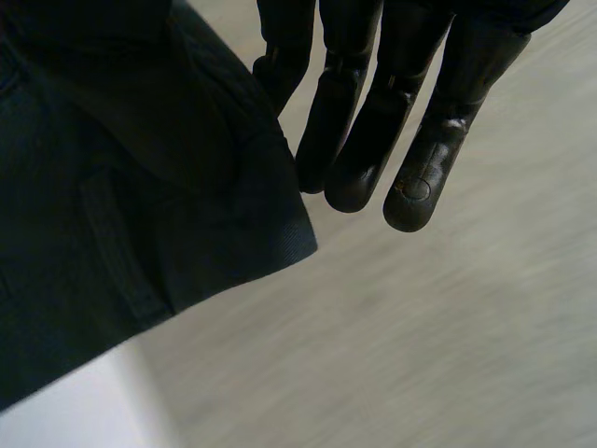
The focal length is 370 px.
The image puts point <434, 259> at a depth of 0.576 m.
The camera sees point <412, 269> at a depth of 0.577 m.
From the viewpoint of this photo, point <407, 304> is 0.567 m away.
